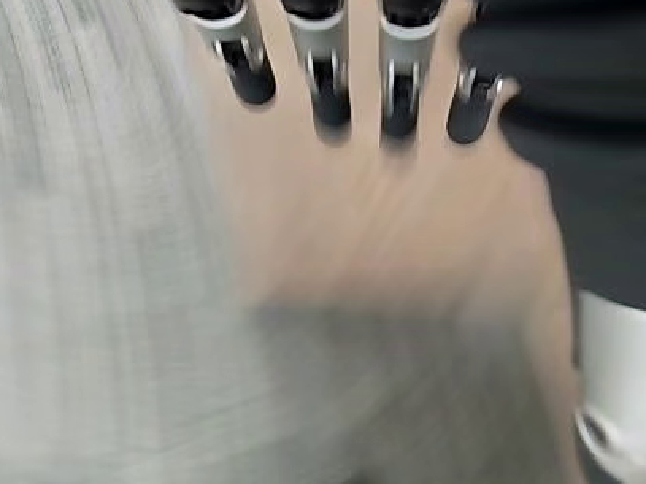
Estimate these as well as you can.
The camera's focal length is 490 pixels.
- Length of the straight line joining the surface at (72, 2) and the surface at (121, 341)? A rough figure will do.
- Roughly 50 cm
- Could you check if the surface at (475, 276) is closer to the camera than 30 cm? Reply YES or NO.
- NO
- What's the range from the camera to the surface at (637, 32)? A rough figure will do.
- Roughly 5 cm
